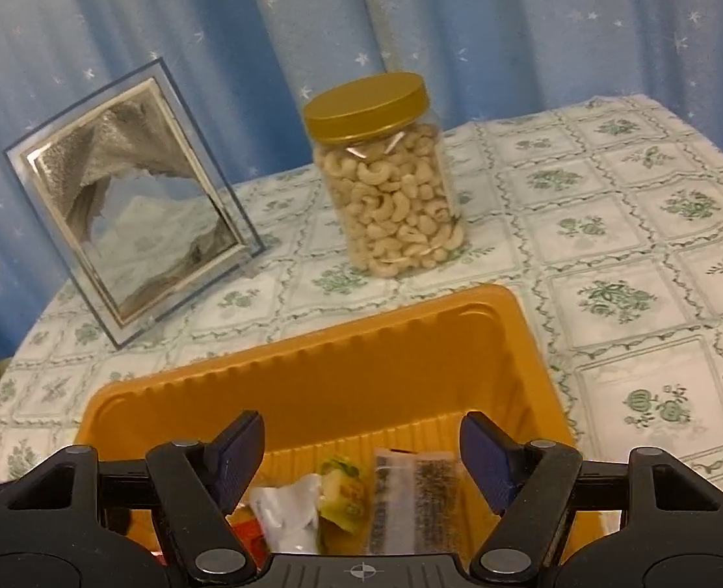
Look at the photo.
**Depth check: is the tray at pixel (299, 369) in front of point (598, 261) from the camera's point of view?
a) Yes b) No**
a) Yes

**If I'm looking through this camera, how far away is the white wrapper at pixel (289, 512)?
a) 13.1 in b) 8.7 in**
b) 8.7 in

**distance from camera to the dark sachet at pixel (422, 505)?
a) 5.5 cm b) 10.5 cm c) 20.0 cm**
c) 20.0 cm

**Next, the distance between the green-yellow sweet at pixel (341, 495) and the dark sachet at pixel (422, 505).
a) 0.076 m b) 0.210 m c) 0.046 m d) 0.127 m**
c) 0.046 m

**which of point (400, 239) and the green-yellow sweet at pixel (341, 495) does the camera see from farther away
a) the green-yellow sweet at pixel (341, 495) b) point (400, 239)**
b) point (400, 239)

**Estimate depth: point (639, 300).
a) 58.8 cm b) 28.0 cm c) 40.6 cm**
b) 28.0 cm

